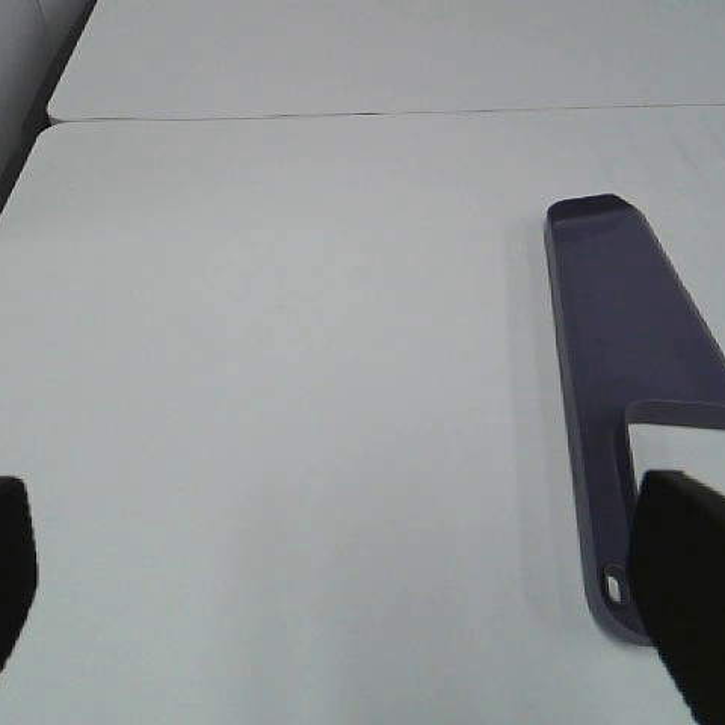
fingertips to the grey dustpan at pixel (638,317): 16.7 inches
